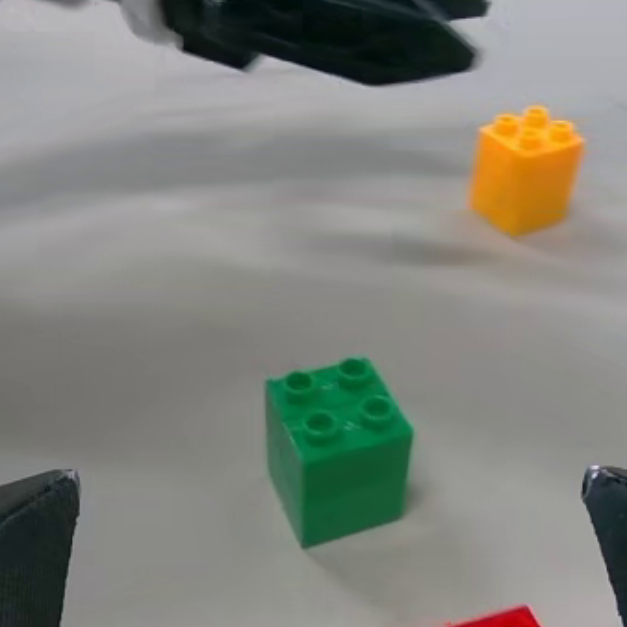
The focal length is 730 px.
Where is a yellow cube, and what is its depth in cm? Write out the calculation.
Position in the image: (529, 153)
Edge pixels: (509, 232), (540, 106)
Span in the image = √((540 − 509)² + (232 − 106)²) = 130 px
True span ≈ 5.2 cm
Distance = focal length × true span ÷ span in the image = 730 × 5.2 ÷ 130 = 29.2 cm
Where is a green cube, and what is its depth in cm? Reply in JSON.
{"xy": [336, 427], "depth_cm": 17.9}
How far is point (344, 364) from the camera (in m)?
0.195
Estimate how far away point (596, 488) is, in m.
0.096
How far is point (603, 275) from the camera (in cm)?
28.2
